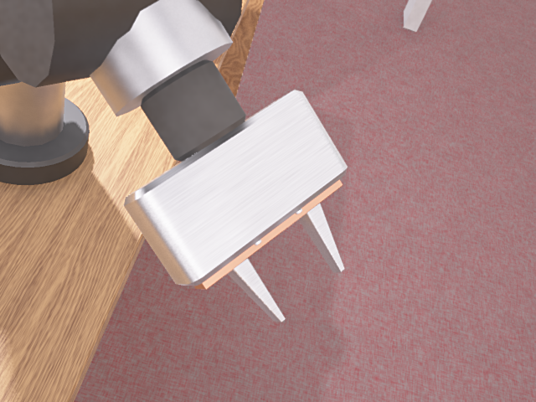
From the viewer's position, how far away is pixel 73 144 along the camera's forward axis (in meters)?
0.718

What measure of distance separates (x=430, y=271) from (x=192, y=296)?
0.708 meters

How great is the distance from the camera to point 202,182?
360 millimetres

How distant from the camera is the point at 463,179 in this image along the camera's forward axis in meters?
2.170

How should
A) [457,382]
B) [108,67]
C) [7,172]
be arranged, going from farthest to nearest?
[457,382]
[7,172]
[108,67]

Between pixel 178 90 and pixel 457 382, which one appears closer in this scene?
pixel 178 90

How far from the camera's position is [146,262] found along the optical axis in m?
1.556

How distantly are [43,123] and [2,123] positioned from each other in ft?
0.133

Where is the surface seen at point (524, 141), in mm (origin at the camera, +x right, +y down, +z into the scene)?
(999, -233, 2463)

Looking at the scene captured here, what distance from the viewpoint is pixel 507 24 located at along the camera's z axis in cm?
323.3

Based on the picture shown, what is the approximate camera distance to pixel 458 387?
1.549 m

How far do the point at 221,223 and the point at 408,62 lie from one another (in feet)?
8.028

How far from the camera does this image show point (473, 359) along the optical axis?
1.623m

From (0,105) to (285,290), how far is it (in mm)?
1059

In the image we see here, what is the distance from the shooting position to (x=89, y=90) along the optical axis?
2.784 ft

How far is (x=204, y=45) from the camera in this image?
34.8 cm

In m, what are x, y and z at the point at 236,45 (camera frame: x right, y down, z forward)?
(-0.084, -0.416, 1.695)

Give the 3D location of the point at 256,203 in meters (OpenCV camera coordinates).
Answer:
(-0.007, 0.001, 0.374)

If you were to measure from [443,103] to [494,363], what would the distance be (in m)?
1.183

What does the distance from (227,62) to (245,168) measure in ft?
4.630

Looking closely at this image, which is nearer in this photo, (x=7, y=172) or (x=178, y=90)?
(x=178, y=90)

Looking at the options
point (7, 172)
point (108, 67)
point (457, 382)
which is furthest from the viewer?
point (457, 382)
